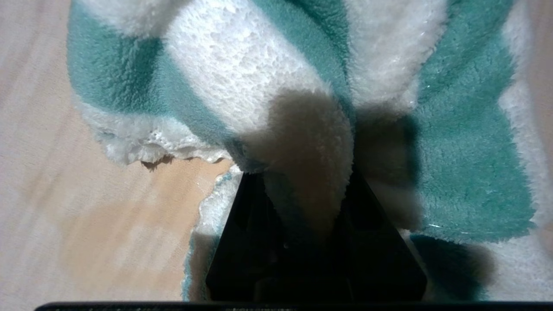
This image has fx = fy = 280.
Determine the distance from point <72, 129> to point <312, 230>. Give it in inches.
4.7

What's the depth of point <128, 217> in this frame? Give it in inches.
5.0

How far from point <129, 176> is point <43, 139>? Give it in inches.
1.7

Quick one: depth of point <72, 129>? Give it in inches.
5.0

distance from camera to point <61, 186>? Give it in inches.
5.0

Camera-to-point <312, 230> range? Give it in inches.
3.4

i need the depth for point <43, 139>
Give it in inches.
5.0

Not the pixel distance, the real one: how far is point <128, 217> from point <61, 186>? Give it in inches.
1.3

